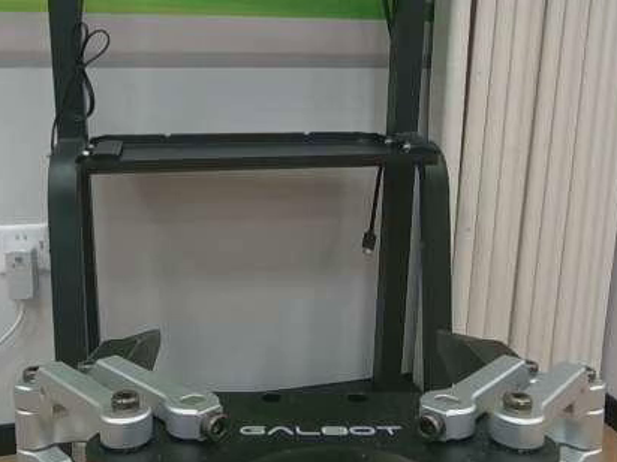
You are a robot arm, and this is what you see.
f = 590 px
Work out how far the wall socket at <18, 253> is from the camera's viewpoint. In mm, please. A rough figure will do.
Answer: 935 mm
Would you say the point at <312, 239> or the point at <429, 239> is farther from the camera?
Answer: the point at <312, 239>
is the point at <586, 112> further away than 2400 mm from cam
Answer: nope
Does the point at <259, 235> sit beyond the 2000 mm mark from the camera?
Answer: nope
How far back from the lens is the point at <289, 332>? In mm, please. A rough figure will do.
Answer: 1160 mm
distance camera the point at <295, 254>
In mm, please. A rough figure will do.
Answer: 1117 mm
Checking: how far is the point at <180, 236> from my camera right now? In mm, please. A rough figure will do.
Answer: 1041 mm
